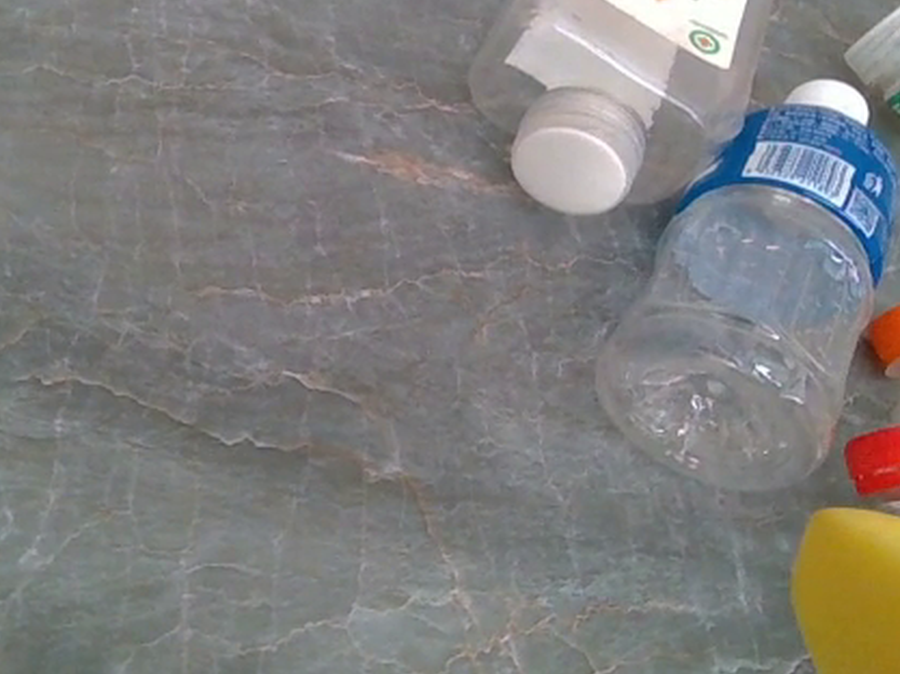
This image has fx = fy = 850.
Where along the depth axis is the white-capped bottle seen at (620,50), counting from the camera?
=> 26.9 cm
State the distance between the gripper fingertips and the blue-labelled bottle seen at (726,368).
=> 15.9 cm
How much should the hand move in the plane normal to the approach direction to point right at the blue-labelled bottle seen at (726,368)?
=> right: 9.2 cm, then down: 5.6 cm
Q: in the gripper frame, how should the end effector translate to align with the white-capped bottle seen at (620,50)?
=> right: 7.7 cm, then up: 0.8 cm
